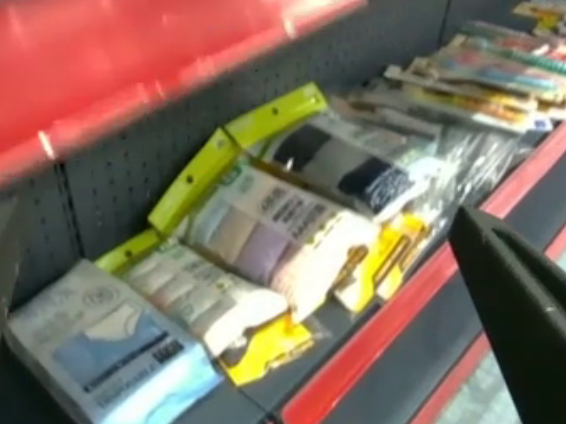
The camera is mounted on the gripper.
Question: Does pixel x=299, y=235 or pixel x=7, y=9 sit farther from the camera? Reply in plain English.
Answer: Pixel x=299, y=235, I'd say.

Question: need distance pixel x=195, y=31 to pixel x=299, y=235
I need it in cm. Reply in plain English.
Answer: Around 42.3 cm, point to point.

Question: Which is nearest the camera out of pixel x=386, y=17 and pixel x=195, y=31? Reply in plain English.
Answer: Pixel x=195, y=31 is closer.

